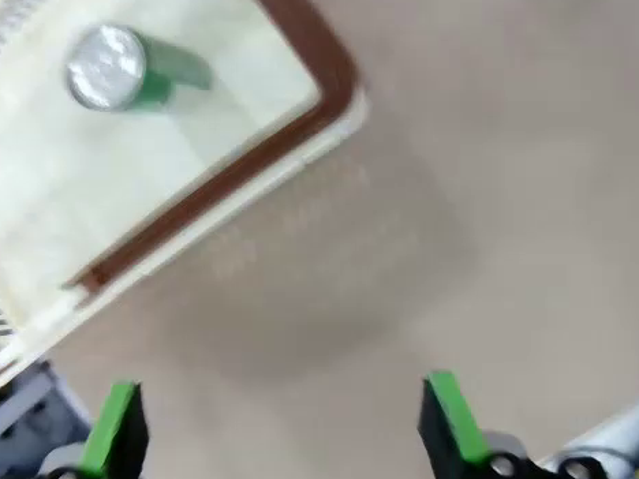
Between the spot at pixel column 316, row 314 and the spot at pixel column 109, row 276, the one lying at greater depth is the spot at pixel column 316, row 314.
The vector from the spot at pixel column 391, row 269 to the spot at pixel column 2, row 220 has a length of 0.365m.
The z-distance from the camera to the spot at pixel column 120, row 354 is 0.427m.
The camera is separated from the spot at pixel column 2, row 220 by 0.409m.
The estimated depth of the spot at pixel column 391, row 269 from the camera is 0.390m.
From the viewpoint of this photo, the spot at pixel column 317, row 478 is 0.439m away.
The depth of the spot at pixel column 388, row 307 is 0.397m.
